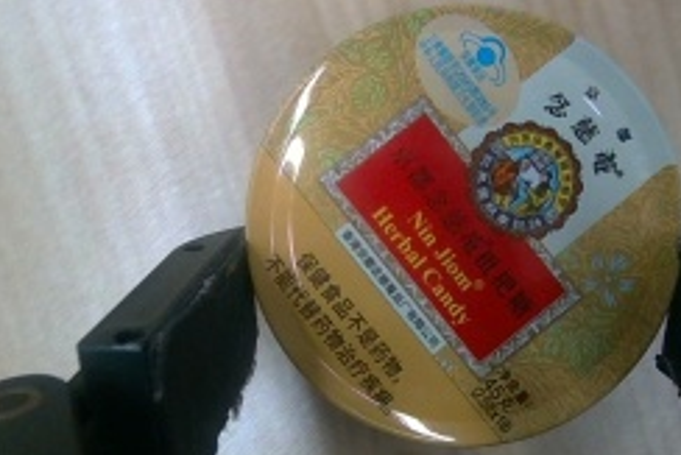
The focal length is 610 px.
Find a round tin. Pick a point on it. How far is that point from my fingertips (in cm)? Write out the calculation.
Where the fingertips would meet: at (448, 277), depth ≈ 11.2 cm
Round tin: at (464, 221), depth ≈ 8.2 cm
Forward = object depth − fingertip depth = 8.2 − 11.2 = -3.0 cm
Right of the fingertips ≈ 0.0 cm
Down from the fingertips ≈ -0.9 cm
Straight-line distance = √(forward² + right² + down²) = √((-3.0)² + 0.0² + (-0.9)²) = 3.1 cm
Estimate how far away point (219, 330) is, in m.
0.081
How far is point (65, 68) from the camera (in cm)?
11.5
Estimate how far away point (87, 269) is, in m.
0.117
